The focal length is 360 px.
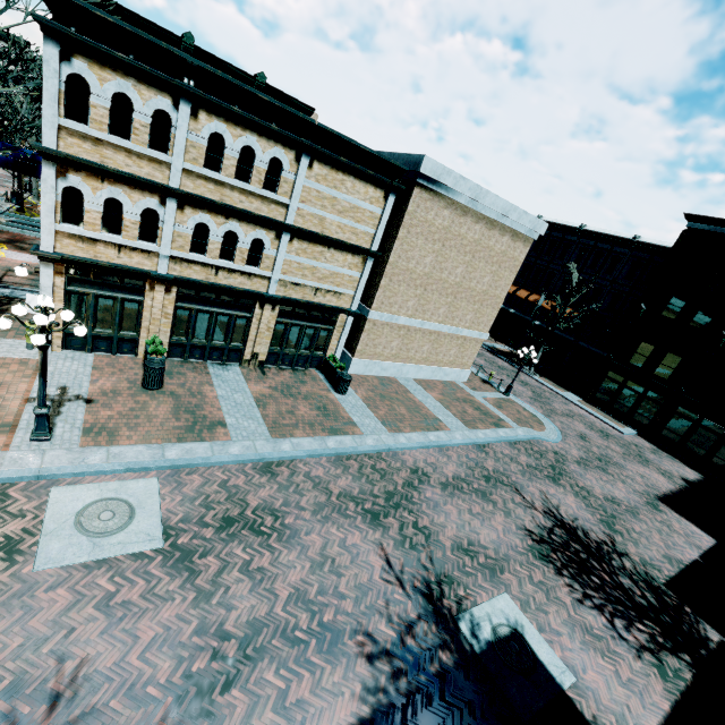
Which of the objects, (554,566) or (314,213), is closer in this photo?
(554,566)

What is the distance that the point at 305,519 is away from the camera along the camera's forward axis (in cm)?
957

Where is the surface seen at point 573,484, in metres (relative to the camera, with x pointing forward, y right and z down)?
(16.45, 9.59, 5.53)

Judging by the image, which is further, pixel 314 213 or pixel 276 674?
pixel 314 213

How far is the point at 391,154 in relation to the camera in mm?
16844

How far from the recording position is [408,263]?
57.2 ft

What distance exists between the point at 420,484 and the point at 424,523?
1.83 metres

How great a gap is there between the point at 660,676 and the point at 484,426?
1072 centimetres

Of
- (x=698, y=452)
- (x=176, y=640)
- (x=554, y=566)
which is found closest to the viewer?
(x=176, y=640)

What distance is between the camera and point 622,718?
766 cm

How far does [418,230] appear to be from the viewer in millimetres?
16828

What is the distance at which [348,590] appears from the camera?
8.17 m

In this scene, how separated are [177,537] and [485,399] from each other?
61.0 ft

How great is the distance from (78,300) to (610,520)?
842 inches

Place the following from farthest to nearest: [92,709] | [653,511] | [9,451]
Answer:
[653,511] > [9,451] > [92,709]

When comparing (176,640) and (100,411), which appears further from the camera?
(100,411)

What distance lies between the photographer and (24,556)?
665cm

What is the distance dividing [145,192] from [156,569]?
10.6 metres

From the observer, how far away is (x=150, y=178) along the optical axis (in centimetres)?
1120

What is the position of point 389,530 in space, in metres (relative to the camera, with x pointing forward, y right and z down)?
(10.20, 0.75, 4.73)

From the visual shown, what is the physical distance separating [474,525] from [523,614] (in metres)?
2.76

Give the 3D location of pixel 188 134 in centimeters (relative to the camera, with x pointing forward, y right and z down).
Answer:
(1112, -534, -701)

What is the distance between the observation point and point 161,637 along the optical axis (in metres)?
6.26
